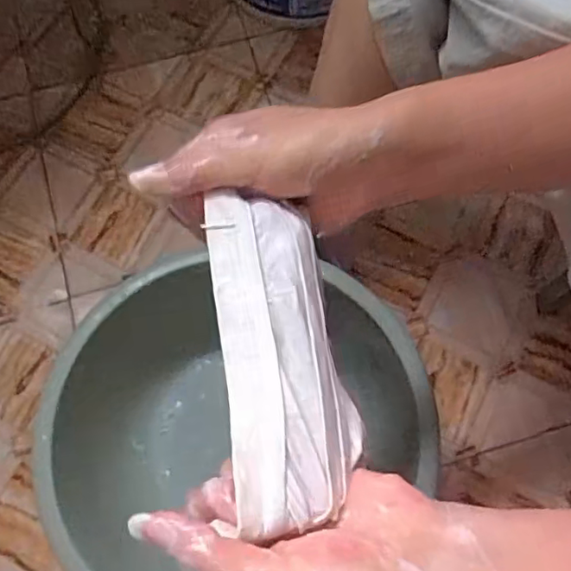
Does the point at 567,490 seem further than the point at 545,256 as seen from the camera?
No

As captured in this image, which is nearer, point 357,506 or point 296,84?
point 357,506

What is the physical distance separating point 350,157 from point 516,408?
0.456m

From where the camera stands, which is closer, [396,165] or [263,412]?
[263,412]

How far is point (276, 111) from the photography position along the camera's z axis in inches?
11.58

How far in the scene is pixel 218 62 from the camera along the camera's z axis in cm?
78.5

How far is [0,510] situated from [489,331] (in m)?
0.564

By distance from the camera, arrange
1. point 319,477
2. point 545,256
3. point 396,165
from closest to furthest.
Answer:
point 319,477
point 396,165
point 545,256

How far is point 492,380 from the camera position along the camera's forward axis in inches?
25.32

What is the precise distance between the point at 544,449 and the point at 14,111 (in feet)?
2.504

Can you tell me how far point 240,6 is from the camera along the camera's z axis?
2.645ft

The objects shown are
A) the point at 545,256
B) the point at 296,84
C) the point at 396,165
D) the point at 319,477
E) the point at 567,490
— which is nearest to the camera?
the point at 319,477

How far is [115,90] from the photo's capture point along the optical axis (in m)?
0.771

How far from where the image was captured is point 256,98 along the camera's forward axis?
778 mm

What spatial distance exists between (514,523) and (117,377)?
453 mm

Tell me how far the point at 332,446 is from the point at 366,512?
33 millimetres

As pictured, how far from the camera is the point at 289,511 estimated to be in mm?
243

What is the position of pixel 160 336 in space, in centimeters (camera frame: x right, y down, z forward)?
(-13.6, 5.5, 62.5)

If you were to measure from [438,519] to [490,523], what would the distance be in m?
0.024

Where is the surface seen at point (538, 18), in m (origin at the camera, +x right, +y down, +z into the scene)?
(0.160, -0.168, 0.362)

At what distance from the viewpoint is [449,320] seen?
666mm

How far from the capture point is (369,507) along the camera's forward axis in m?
0.252

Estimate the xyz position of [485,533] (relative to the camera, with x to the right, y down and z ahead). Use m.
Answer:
(0.085, 0.105, 0.242)
